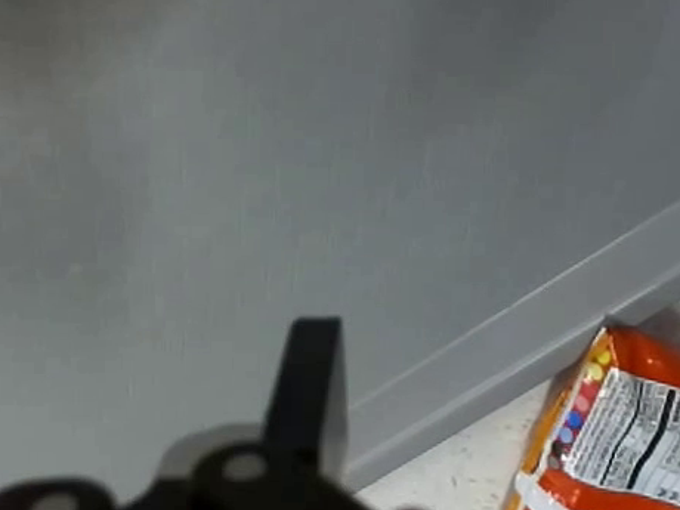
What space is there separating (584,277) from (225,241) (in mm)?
108

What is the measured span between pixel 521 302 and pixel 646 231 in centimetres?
4.5

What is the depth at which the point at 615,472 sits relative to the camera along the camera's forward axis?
333 millimetres

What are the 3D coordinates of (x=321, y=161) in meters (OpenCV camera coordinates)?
(-0.005, -0.026, 0.301)

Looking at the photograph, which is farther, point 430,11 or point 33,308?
point 33,308

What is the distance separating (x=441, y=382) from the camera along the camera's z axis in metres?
0.345

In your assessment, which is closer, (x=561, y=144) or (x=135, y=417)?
(x=561, y=144)

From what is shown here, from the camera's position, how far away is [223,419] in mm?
361

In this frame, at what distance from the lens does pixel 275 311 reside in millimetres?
334

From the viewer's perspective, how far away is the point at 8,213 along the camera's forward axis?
1.011 ft

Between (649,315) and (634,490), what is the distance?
0.058 metres

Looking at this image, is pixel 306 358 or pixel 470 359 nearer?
pixel 306 358

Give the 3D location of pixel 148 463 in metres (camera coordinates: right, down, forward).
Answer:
(-0.064, 0.070, 0.373)

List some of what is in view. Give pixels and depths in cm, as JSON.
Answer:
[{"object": "grey tray", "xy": [395, 96], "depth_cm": 28.9}]

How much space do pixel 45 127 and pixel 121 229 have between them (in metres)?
0.037

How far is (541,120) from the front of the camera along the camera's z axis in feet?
0.967

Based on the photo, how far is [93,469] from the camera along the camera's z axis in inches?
14.71

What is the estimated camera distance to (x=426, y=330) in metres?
0.340
